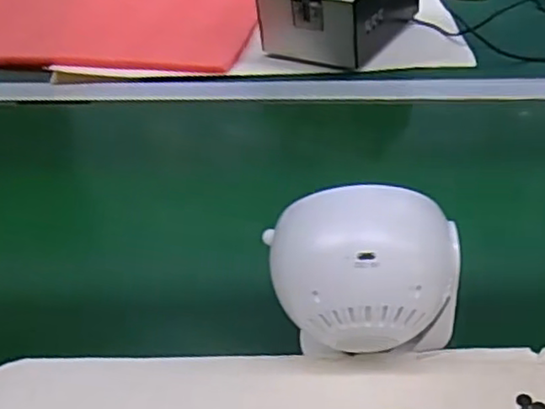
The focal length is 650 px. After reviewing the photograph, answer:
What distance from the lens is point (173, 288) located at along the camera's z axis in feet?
4.59

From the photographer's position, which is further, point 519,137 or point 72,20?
point 519,137

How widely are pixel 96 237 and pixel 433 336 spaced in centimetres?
104.3

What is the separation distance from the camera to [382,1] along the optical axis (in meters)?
0.77

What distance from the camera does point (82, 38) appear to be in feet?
2.91

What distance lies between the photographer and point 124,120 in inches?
51.11

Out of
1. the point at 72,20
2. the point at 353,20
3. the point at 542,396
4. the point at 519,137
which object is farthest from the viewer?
the point at 519,137

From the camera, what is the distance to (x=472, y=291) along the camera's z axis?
1.23m

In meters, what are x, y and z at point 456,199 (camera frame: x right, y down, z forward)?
(0.353, -0.009, 1.231)

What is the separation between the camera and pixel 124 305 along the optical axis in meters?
1.39

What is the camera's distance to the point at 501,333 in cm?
119.0

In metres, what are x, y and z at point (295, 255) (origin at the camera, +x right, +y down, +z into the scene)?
(0.013, 0.029, 0.367)

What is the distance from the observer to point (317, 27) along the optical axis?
29.81 inches

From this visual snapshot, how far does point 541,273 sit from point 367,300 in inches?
37.11

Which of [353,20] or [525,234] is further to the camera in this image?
[525,234]

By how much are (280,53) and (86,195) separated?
65.1 centimetres

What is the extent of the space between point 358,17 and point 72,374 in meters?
0.51

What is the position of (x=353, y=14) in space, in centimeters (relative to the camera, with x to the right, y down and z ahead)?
(9.0, -19.9, 73.4)

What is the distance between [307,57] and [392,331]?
1.597 feet

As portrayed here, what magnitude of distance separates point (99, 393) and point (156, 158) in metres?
0.97

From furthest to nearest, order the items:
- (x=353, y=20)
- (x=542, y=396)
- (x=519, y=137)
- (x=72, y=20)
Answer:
(x=519, y=137)
(x=72, y=20)
(x=353, y=20)
(x=542, y=396)

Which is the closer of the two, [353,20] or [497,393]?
[497,393]

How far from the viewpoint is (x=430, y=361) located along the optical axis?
397 mm
